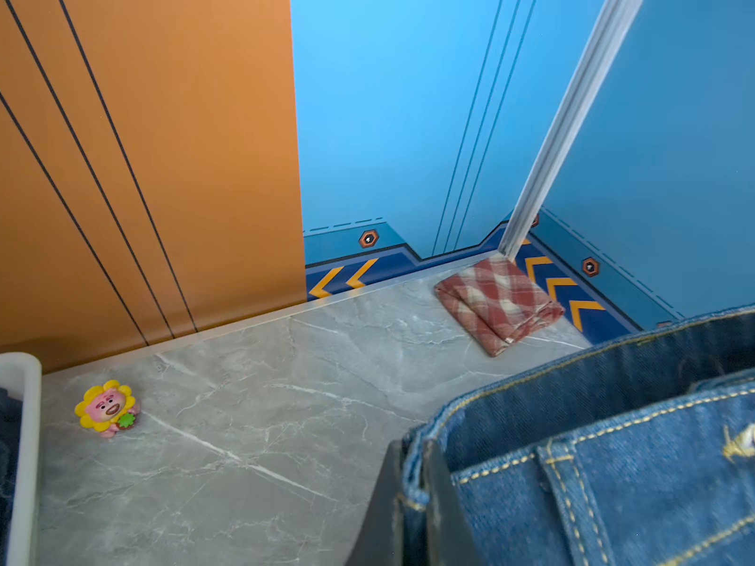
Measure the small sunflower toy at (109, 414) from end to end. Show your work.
Actual size ≈ 6.4 cm
Endpoints: (95, 386), (118, 431)
Size in pixels = √((118 − 95)² + (431 − 386)²) = 51 px
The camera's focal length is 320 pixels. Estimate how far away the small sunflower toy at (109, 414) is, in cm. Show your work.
Distance = focal length × actual size / size in pixels = 320 × 6.4 / 51 = 40.2 cm
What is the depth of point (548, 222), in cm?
83.7
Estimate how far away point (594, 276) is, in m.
0.758
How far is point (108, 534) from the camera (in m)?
0.371
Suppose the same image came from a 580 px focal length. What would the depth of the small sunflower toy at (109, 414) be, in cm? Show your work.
Distance = focal length × actual size / size in pixels = 580 × 6.4 / 51 = 72.8 cm
